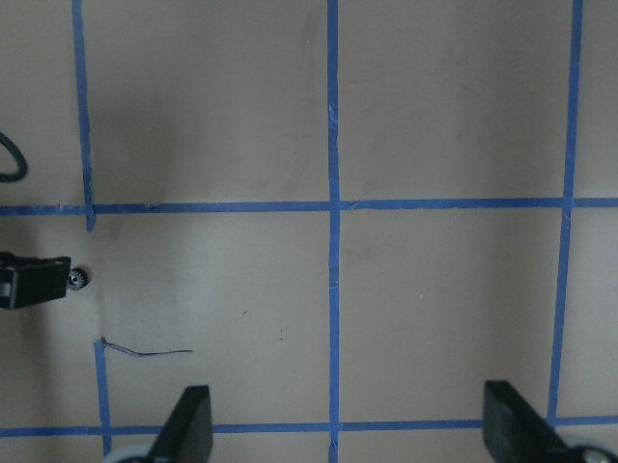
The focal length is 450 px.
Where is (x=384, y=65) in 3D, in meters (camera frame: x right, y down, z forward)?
(0.071, -0.162, 0.435)

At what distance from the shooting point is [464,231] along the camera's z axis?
18.13 inches

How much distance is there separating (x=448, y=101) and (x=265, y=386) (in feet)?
1.144

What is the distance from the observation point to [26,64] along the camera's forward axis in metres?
0.430

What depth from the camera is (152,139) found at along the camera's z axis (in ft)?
1.450

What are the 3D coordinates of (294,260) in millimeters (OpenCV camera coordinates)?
(-16, 30, 462)

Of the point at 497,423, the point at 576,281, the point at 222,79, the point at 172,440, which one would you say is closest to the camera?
the point at 172,440

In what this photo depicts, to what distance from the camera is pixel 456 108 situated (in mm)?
443

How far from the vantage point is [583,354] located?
18.96 inches

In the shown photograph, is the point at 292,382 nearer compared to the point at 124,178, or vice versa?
the point at 124,178

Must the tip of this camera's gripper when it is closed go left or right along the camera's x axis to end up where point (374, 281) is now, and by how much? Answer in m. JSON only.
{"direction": "right", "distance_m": 0.054}

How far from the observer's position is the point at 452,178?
1.484 ft

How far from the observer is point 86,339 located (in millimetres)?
470

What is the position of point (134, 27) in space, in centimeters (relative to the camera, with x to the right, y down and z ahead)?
(-16.8, -19.4, 42.6)

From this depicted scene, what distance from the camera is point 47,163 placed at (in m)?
0.444

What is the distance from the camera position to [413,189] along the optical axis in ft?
1.488

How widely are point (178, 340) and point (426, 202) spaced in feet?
0.966

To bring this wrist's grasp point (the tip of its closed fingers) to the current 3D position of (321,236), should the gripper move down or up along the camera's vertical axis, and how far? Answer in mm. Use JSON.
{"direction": "up", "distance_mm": 52}

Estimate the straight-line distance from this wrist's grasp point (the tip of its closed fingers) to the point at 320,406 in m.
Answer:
0.350

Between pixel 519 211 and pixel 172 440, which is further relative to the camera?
pixel 519 211

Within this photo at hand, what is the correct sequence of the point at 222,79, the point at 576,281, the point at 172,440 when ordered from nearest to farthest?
the point at 172,440 → the point at 222,79 → the point at 576,281

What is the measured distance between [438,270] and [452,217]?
0.057m

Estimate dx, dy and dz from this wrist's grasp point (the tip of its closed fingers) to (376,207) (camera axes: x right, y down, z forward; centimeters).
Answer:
(5.4, -8.2, 29.5)

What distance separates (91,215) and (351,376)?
0.316m

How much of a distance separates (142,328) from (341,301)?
8.26 inches

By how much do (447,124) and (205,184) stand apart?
0.248m

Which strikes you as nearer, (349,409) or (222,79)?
(222,79)
